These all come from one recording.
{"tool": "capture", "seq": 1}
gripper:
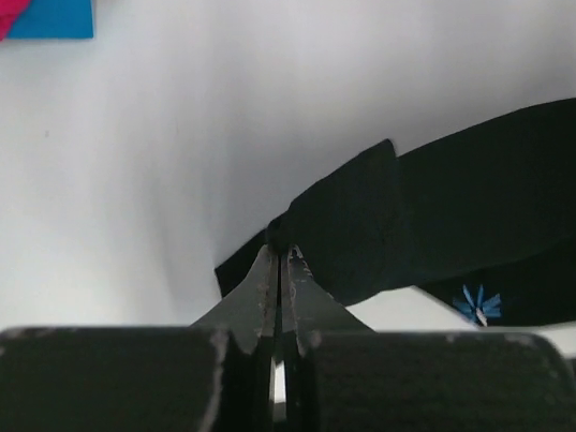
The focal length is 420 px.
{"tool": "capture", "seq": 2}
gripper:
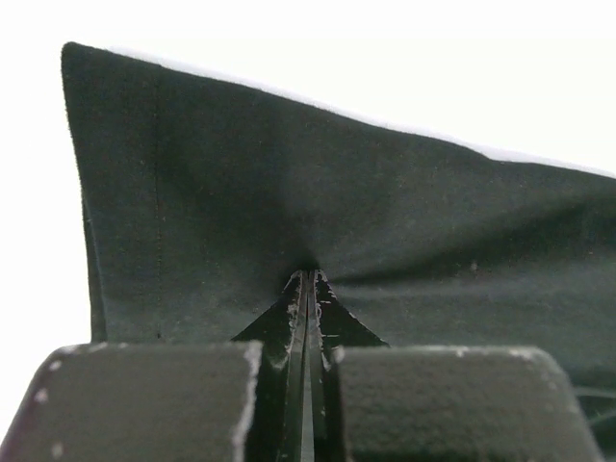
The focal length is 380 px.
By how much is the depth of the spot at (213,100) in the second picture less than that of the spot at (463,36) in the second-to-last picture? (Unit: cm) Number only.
33.8
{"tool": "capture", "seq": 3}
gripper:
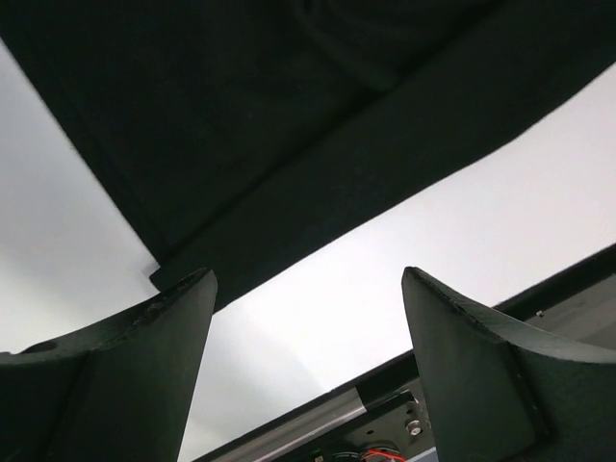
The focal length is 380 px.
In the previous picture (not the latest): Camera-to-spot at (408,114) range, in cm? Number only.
12.3
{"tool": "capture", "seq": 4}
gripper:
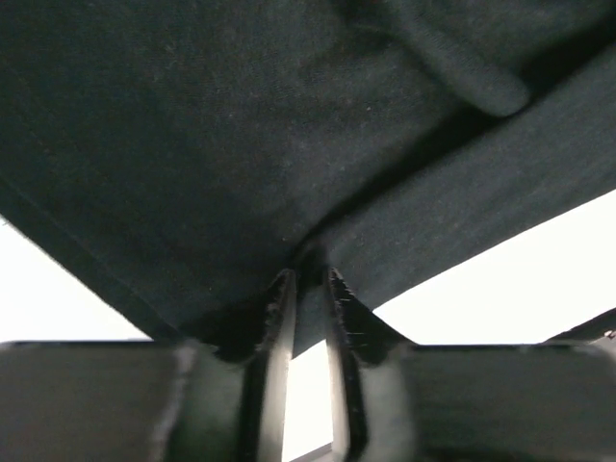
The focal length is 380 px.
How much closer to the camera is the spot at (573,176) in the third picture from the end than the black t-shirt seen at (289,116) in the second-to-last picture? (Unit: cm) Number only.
4.8
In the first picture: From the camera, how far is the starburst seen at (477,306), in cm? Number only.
46.6
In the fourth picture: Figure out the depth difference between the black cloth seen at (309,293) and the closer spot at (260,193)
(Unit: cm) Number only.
2.7
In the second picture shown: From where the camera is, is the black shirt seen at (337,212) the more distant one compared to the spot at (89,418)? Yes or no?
yes
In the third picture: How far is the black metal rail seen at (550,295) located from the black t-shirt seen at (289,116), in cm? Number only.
28.1
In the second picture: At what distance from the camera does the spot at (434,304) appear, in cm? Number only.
16.7
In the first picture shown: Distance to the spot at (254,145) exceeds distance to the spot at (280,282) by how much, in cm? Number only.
33.5
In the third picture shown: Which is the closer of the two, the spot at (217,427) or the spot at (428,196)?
spot at (428,196)
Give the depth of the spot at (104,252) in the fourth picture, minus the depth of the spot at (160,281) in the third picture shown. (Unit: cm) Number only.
-9.8
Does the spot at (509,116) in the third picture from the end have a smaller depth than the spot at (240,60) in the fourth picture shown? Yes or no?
no
